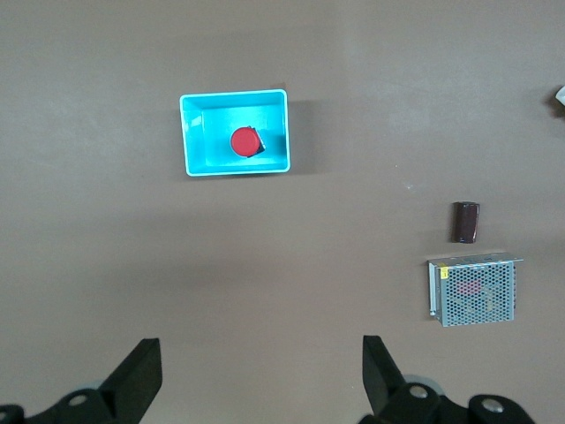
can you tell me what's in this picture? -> a robot's black gripper fingers are over a plain greyish-brown surface with a bright blue tray holding a red-topped object, a dark cylinder, a perforated metal box, and a bit of something pale at the right edge.
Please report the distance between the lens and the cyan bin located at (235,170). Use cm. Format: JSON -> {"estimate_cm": 49.2}
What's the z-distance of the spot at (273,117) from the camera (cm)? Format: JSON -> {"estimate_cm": 52.1}
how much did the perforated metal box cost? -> can't tell from the photo
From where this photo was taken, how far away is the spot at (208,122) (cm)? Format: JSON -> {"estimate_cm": 52.6}
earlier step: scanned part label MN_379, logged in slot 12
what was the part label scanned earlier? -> the part label scanned earlier was MN_379.
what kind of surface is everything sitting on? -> it's all on a plain, smooth greyish-brown surface.
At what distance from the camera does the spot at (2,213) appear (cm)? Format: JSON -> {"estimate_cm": 56.8}
